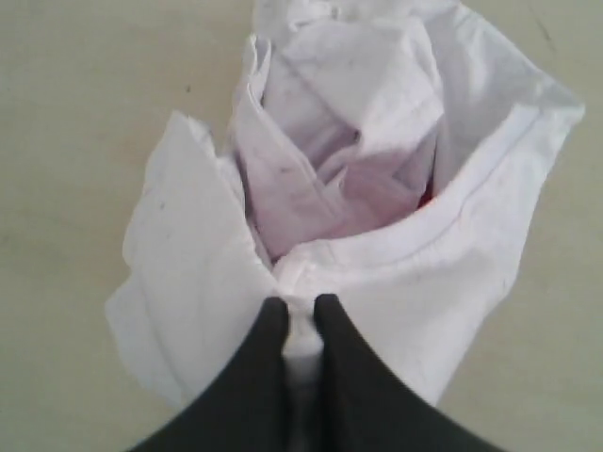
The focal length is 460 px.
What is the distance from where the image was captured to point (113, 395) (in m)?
0.349

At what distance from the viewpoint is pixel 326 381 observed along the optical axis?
0.079 meters

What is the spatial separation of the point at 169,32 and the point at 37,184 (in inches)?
6.63

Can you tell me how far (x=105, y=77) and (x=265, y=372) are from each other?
14.99 inches

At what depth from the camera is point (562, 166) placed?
0.315m

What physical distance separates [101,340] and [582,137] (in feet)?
1.232

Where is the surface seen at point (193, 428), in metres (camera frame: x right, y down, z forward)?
(-0.015, 0.031, 0.065)

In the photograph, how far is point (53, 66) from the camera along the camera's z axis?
41.0cm

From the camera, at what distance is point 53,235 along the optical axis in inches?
14.97

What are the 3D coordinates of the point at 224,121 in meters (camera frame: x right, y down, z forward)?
(-0.060, -0.067, 0.370)

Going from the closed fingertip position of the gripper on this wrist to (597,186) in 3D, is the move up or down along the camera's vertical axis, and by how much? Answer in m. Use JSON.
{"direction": "up", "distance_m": 0.046}

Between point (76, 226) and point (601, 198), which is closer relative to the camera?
point (601, 198)

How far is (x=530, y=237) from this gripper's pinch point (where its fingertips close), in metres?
0.245

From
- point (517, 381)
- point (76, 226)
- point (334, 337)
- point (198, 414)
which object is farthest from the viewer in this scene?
point (76, 226)

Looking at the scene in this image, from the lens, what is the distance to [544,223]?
12.28 inches

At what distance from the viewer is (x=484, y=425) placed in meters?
0.297

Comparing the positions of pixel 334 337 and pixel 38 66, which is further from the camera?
pixel 38 66

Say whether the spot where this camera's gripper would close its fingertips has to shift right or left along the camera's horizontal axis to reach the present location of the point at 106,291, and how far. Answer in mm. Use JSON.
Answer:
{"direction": "left", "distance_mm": 152}

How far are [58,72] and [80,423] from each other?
287mm

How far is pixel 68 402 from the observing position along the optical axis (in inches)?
13.94

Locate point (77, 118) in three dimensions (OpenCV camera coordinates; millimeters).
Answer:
(-188, -74, 395)

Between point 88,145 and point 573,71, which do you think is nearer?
point 573,71

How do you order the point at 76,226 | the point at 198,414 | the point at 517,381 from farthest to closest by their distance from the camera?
the point at 76,226 → the point at 517,381 → the point at 198,414

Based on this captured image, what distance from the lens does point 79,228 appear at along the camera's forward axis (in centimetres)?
37.6

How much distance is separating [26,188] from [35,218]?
2.8 centimetres

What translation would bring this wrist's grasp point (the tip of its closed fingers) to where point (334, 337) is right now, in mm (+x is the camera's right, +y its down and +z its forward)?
(5, -7, -26)

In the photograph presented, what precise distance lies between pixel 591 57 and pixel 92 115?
15.04 inches
